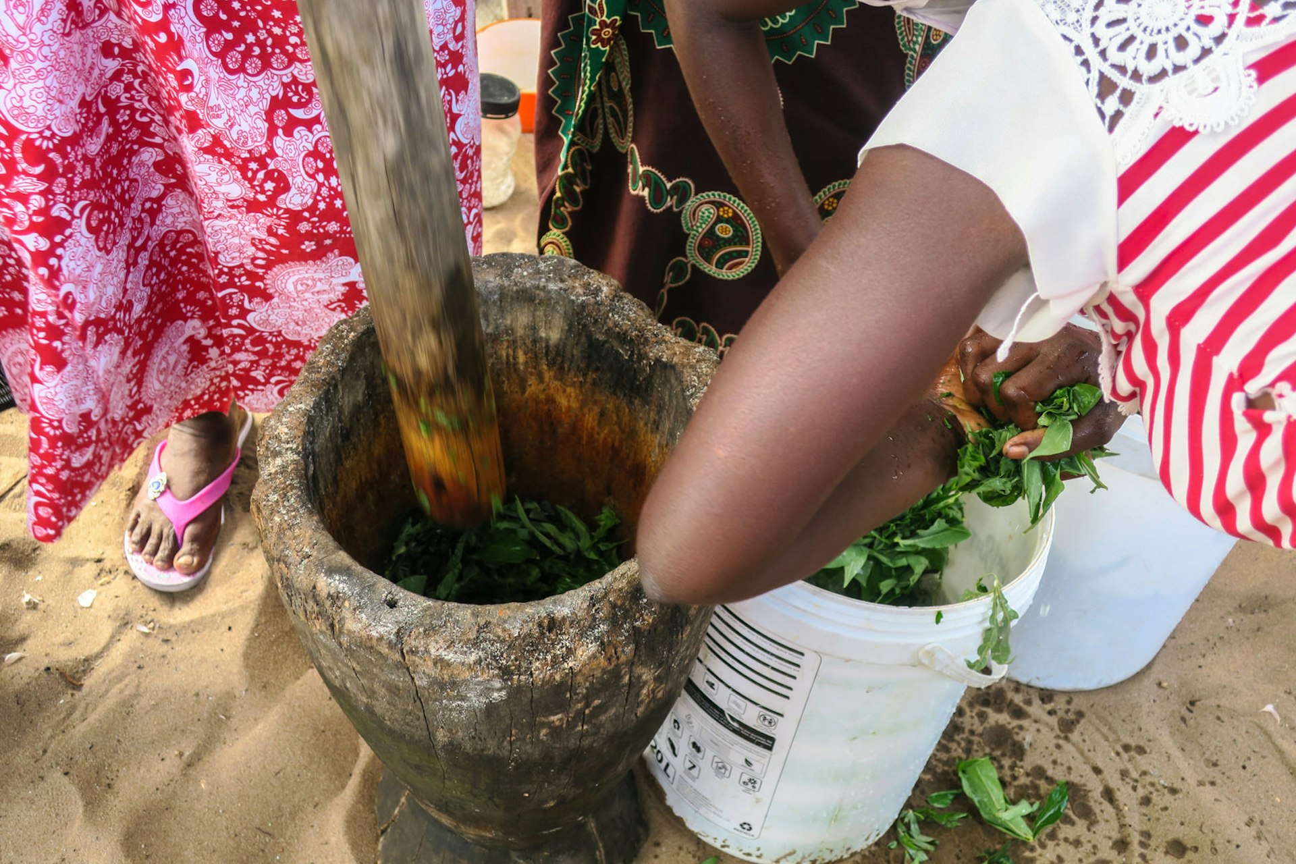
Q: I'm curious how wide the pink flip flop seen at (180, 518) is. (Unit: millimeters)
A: Something like 82 millimeters.
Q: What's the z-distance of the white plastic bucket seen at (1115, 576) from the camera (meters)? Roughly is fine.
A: I'd estimate 1.25 meters.
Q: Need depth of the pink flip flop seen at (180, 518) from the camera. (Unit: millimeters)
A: About 1380 millimeters from the camera.
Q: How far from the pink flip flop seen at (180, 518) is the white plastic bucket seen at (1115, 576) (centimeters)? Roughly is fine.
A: Best guess: 94 centimeters.
